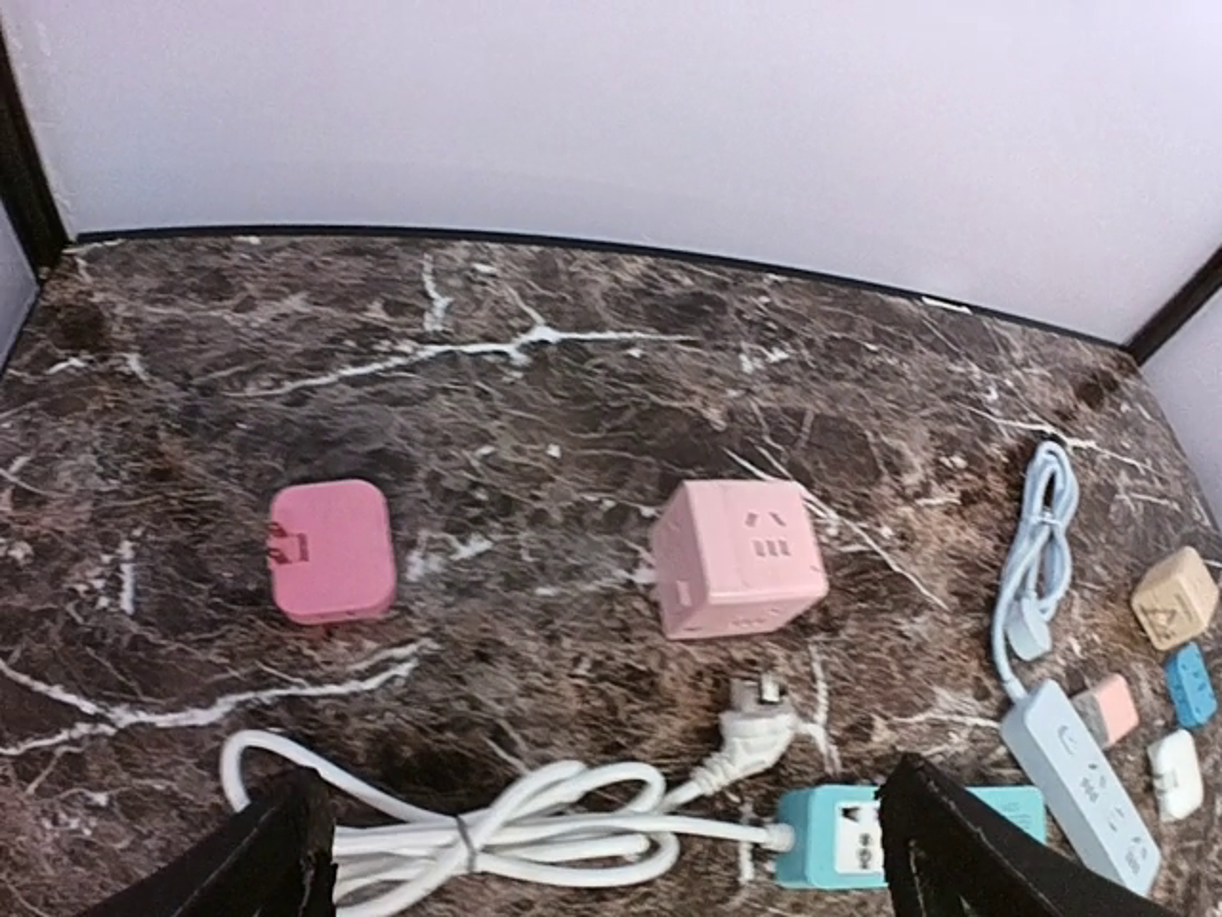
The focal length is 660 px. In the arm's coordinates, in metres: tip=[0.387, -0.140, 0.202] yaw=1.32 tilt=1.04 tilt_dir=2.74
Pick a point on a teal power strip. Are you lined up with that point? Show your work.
Teal power strip: at (833, 820)
Going straight down, the gripper lands at: (506, 834)
Offset right in the picture: about 0.143 m
Offset up in the picture: about 0.002 m
Picture right, in the arm's axes = (cos(yaw), sin(yaw)) = (cos(1.32), sin(1.32)) = (0.248, 0.969)
Picture up, in the arm's axes = (-sin(yaw), cos(yaw)) = (-0.969, 0.248)
Move = offset right * picture right + offset up * picture up = 0.143 * (0.248, 0.969) + 0.002 * (-0.969, 0.248) = (0.034, 0.139) m
Target = tip + move = (0.387, -0.140) + (0.034, 0.139) = (0.421, -0.001) m
Length of the move = sqrt(0.034^2 + 0.139^2) = 0.143 m
Lined up (within 0.02 m)? 0.143 >= 0.02, so no
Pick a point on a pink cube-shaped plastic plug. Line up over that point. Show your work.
Pink cube-shaped plastic plug: at (736, 549)
Going straight down, the gripper lands at: (506, 834)
Offset right in the picture: about 0.090 m
Offset up in the picture: about 0.117 m
Picture right, in the arm's axes = (cos(yaw), sin(yaw)) = (cos(1.32), sin(1.32)) = (0.248, 0.969)
Picture up, in the arm's axes = (-sin(yaw), cos(yaw)) = (-0.969, 0.248)
Move = offset right * picture right + offset up * picture up = 0.090 * (0.248, 0.969) + 0.117 * (-0.969, 0.248) = (-0.091, 0.116) m
Target = tip + move = (0.387, -0.140) + (-0.091, 0.116) = (0.296, -0.024) m
Length of the move = sqrt((-0.091)^2 + 0.116^2) = 0.147 m
Lined up already (within 0.02 m)? 0.147 >= 0.02, so no
